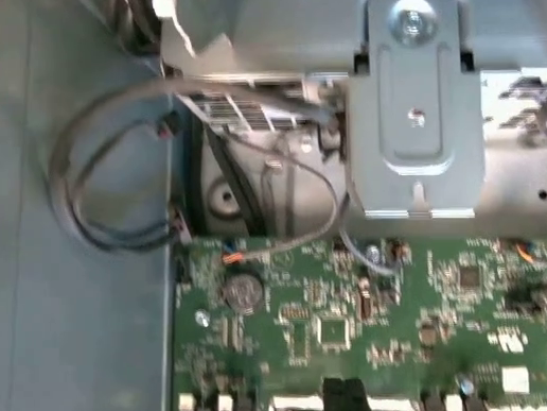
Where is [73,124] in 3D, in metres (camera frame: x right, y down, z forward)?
(-0.061, -0.025, 0.131)

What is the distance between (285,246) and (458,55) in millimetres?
119

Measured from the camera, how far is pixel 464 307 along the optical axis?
0.722 ft

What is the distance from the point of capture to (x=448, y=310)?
22.1 cm

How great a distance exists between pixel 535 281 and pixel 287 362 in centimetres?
14.1

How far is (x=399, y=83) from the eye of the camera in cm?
15.1

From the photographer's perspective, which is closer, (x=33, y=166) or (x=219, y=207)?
(x=33, y=166)

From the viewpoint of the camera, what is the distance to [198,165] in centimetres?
25.4

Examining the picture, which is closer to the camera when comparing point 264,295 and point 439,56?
point 439,56

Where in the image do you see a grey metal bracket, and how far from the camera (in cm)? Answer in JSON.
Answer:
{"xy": [416, 100], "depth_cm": 14.9}

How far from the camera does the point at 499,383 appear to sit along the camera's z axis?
0.216 meters

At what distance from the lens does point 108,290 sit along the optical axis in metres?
0.173

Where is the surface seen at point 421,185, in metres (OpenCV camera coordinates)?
(0.053, -0.007, 0.147)

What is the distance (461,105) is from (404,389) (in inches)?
6.03

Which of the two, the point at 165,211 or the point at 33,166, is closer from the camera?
the point at 33,166

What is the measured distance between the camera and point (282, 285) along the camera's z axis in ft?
0.759

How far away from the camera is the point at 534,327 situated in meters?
0.215

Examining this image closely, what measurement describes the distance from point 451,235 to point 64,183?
0.652 feet
